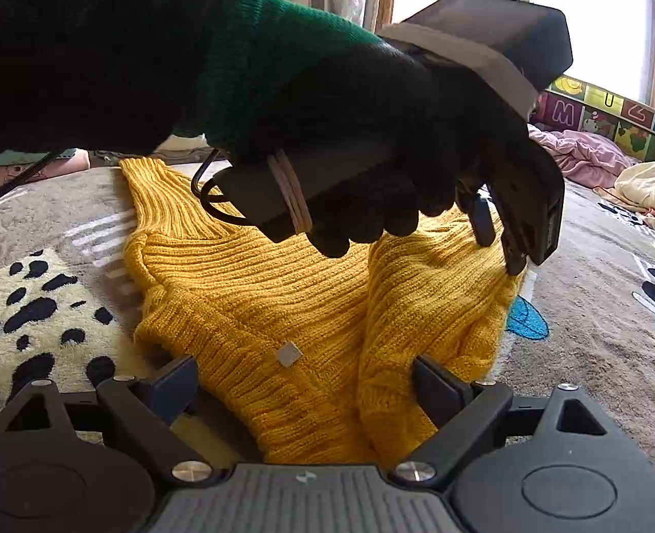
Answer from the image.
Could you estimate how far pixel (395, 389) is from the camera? ~14.0cm
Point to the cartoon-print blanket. (605, 366)
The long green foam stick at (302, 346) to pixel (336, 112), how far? I'd need a view that shows the long green foam stick, and this one doesn't.
